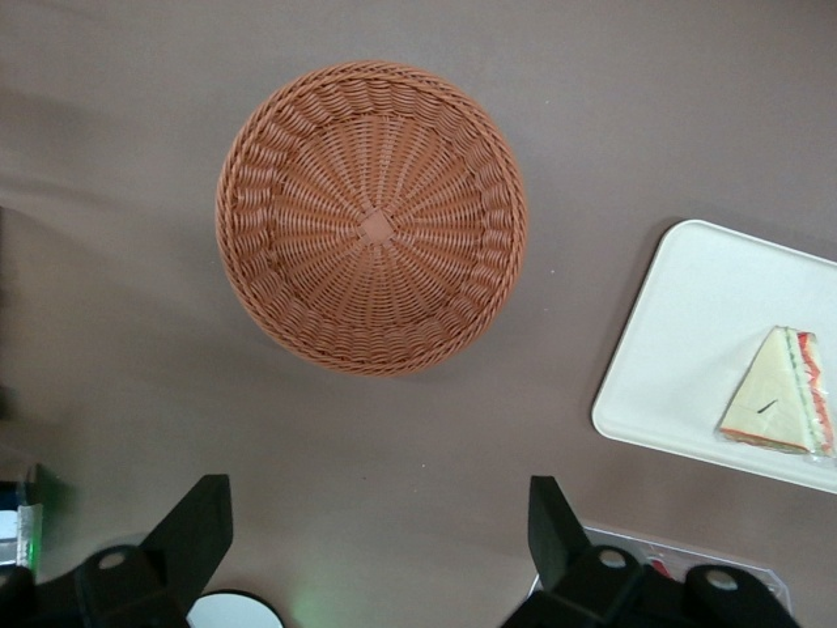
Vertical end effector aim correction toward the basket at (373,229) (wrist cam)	Up
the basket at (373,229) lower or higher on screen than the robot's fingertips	Higher
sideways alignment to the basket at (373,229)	Left 3.5 centimetres
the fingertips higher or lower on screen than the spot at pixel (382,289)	Lower
